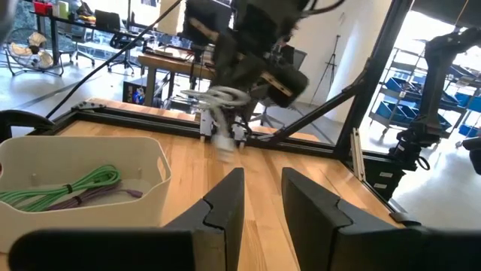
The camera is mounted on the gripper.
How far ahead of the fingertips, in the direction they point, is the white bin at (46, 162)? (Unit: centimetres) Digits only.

21.7

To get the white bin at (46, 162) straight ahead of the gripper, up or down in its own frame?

down

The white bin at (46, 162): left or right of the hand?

left

